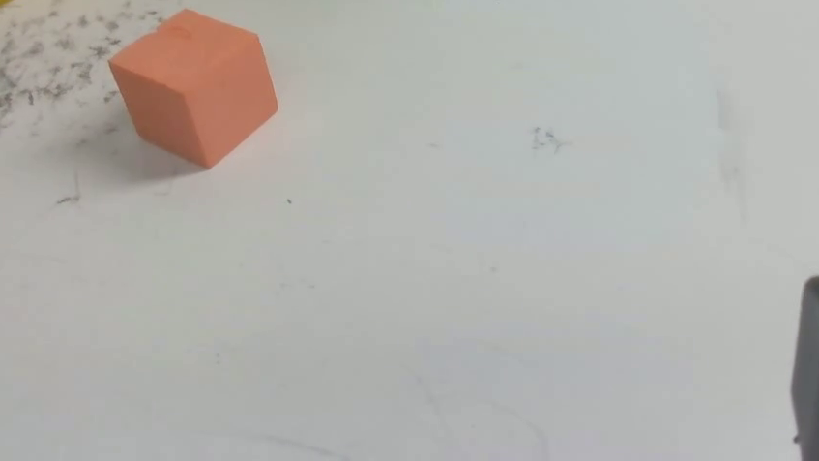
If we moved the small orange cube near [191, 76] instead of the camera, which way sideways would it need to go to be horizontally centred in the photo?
Right
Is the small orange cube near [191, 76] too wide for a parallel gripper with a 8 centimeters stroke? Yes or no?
No
